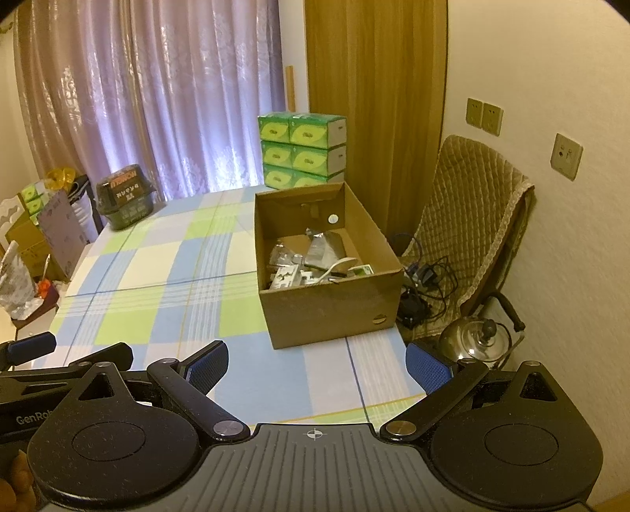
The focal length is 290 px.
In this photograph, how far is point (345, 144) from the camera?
0.775m

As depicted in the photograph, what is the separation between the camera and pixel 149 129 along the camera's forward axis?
54.38 inches

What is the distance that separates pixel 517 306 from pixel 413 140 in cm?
66.7

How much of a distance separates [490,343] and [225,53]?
1767mm

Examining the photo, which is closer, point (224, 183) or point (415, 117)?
point (415, 117)

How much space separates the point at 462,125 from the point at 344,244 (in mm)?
615

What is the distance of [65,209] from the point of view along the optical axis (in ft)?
3.801

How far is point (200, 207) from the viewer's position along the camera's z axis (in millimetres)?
874

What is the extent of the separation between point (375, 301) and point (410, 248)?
783 millimetres

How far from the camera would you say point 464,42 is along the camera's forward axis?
0.632m

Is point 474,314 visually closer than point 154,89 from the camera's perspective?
Yes

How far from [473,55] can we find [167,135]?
1.612 m

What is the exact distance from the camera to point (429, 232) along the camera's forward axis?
103.3 cm

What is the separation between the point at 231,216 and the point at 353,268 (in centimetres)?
43.6

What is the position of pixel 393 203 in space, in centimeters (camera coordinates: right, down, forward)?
(31.0, -27.1, 110.5)

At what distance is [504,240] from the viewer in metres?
0.682

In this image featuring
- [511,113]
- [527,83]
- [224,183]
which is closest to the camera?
[527,83]

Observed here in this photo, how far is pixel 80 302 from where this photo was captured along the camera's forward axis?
0.562 meters

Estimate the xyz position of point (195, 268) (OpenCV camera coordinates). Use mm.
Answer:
(-274, -9, 642)

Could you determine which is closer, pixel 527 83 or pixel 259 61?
pixel 527 83

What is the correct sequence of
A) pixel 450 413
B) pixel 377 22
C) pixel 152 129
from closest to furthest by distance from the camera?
pixel 450 413 < pixel 377 22 < pixel 152 129

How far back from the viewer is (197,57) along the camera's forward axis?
4.004 feet

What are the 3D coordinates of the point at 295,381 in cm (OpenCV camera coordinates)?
(-2.8, 16.3, 42.0)
